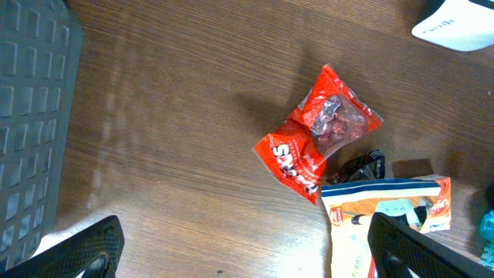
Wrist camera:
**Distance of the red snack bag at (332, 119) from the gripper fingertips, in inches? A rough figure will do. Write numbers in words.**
ten inches

